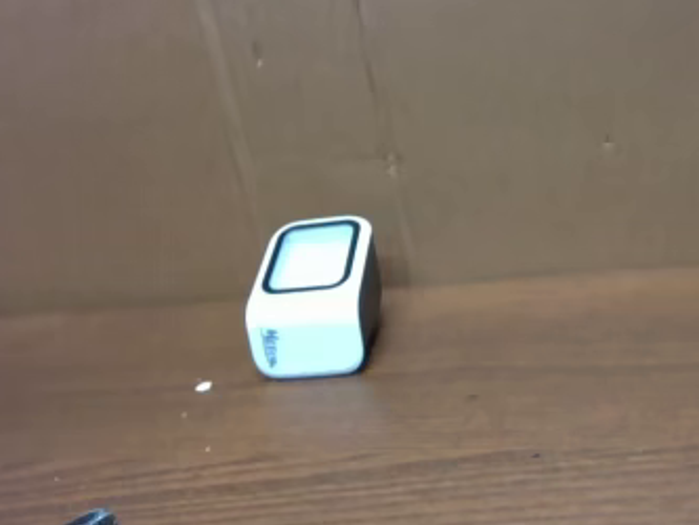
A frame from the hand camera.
In camera coordinates, the point at (x=7, y=404) has a depth of 60.8 cm.
Of the point at (x=473, y=13) and the point at (x=40, y=179), the one farther from the camera is the point at (x=40, y=179).
The photo places the point at (x=431, y=347) at a depth of 54.0 cm.
